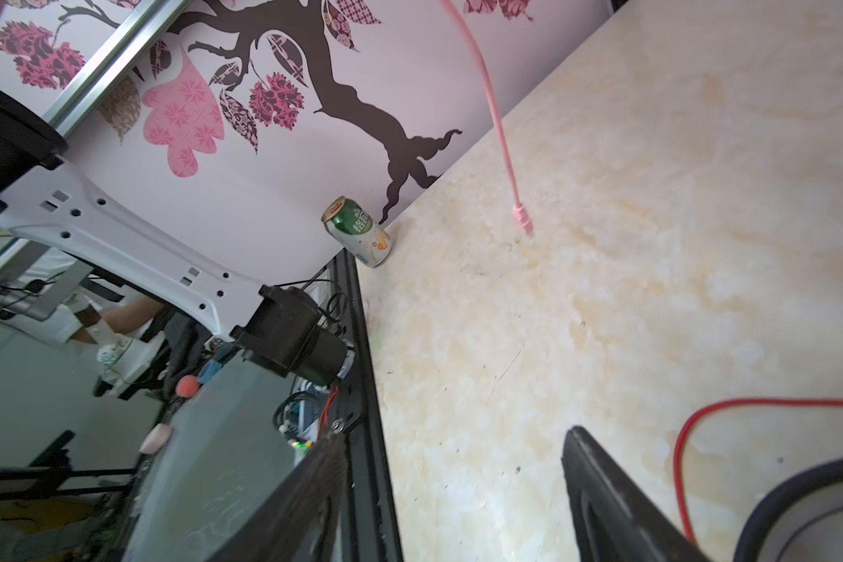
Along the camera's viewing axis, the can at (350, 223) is 0.52 m out.
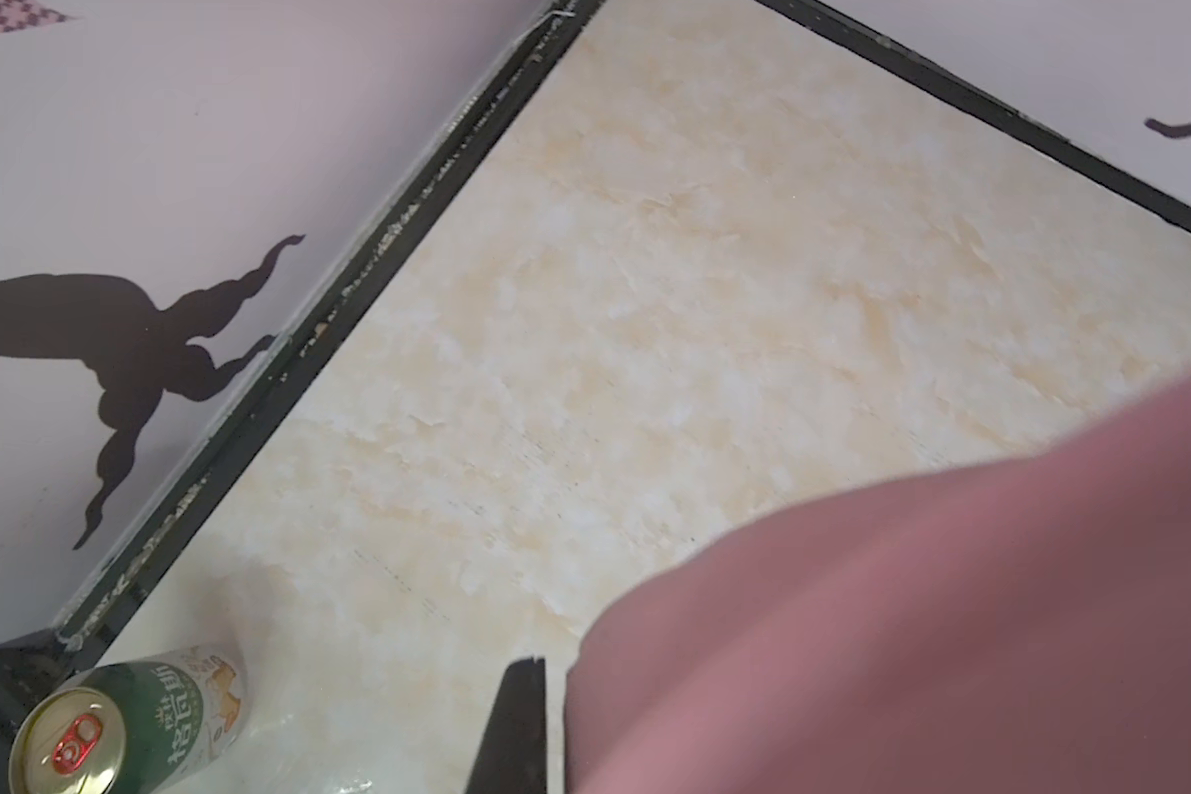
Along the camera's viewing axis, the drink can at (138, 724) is 0.32 m out.
